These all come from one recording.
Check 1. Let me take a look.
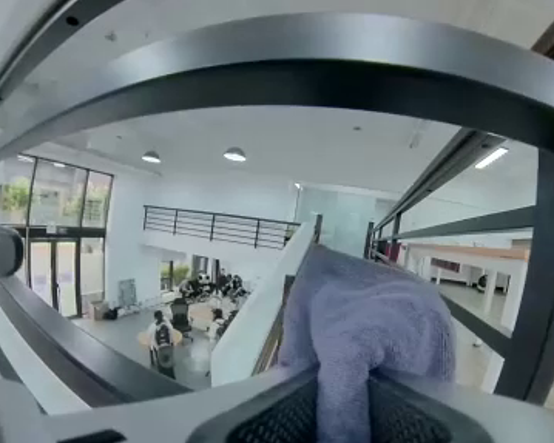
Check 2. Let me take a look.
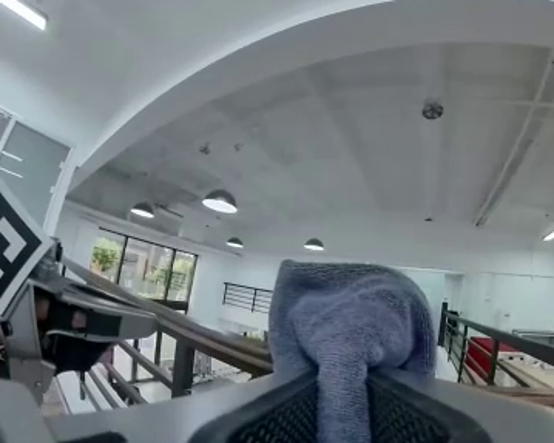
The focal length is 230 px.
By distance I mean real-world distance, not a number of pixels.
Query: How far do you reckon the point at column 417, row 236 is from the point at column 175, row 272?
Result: Approximately 7.84 metres.
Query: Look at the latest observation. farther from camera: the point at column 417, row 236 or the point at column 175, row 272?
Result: The point at column 175, row 272.
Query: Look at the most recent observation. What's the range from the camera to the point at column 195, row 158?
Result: Approximately 5.11 metres.
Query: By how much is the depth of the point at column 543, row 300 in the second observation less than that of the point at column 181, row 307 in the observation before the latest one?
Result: 3.41 metres.
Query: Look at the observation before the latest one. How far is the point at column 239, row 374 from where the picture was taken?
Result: Approximately 2.70 metres.
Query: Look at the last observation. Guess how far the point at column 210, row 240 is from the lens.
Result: Approximately 8.10 metres.
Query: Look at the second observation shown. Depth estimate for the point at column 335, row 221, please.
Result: Approximately 7.01 metres.
